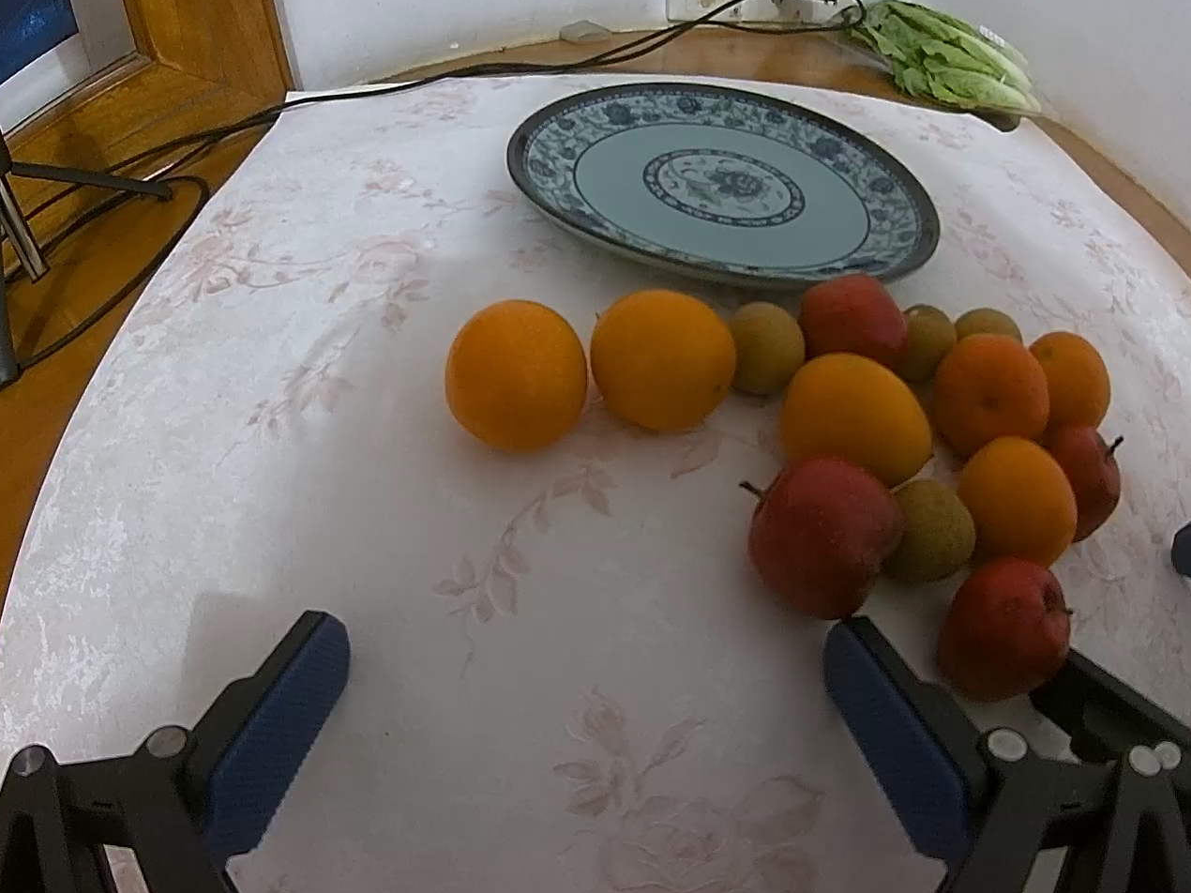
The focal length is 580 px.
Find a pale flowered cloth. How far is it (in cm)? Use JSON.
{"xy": [513, 753], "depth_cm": 10.0}
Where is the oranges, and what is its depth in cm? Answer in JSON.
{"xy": [516, 375], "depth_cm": 12.2}
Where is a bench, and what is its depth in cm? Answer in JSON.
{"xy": [138, 472], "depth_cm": 13.5}
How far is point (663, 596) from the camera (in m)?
0.119
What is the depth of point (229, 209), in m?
0.220
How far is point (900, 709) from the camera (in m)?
0.073
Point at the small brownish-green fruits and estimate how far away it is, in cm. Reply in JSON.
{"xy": [764, 347], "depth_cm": 14.0}
